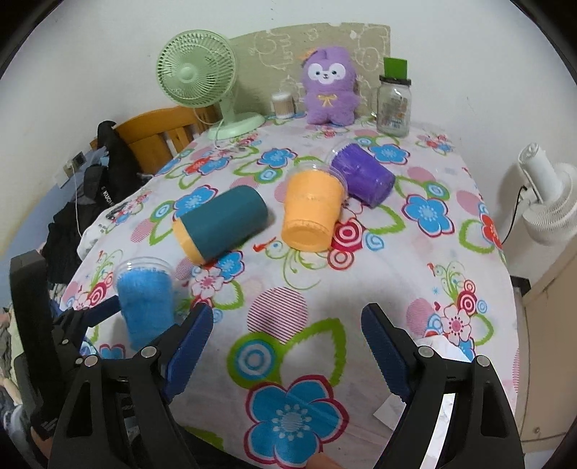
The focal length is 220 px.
How far back from the lens is point [334, 172]? A rough figure will do.
23 cm
How far is point [240, 413] from me, looking through this camera? A rough figure will do.
15 cm
Give me the range from the camera to point [449, 318]. A rough figure will do.
17 cm
